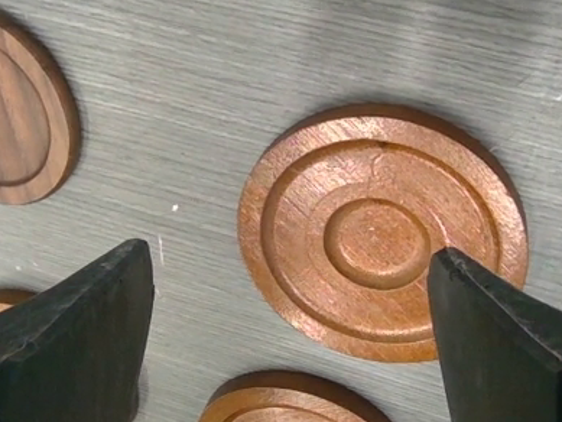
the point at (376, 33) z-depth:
8.0in
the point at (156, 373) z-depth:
12.8in
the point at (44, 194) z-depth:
10.8in
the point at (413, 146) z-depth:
8.2in
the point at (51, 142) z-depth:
10.2in
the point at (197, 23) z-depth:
8.7in
